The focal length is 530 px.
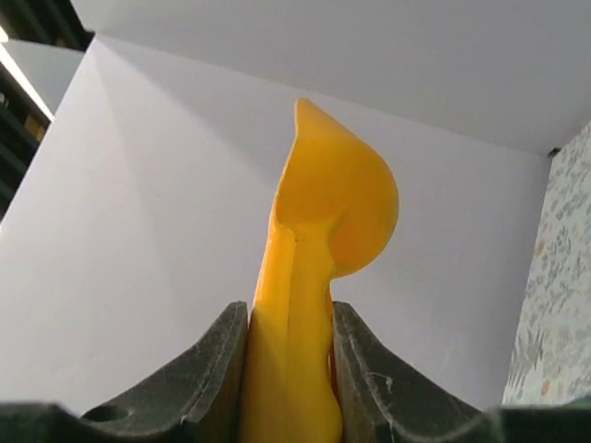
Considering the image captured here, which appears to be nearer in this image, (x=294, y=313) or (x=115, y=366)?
(x=294, y=313)

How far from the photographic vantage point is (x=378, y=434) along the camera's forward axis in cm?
6.4

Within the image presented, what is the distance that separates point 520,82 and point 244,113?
19.74 inches

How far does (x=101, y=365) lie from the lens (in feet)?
2.98

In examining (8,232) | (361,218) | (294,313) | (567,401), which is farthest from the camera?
(8,232)

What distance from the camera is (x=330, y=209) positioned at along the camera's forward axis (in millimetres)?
186

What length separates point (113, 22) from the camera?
40.92 inches

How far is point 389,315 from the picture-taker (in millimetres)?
941

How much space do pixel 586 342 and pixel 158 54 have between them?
0.92m

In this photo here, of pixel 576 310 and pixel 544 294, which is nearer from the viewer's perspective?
pixel 576 310

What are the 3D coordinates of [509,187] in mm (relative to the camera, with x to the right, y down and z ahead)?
(409, -64, 1012)

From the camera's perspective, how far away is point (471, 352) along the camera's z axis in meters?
0.92

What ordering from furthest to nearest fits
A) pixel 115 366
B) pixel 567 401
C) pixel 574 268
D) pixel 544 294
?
1. pixel 115 366
2. pixel 544 294
3. pixel 574 268
4. pixel 567 401

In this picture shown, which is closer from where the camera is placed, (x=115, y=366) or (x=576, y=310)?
(x=576, y=310)

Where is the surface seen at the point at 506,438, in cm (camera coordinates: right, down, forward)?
(1.4, 1.4, 3.4)

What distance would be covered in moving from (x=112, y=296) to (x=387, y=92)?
2.058 ft

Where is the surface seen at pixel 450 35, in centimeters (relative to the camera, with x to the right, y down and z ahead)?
(23.6, -28.3, 81.8)

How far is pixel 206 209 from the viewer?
0.99 meters

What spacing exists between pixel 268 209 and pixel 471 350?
44.6 cm

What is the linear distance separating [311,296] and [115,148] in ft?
3.15

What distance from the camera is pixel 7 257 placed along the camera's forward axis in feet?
3.16

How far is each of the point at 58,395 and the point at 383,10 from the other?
0.82 metres

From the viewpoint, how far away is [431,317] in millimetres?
940
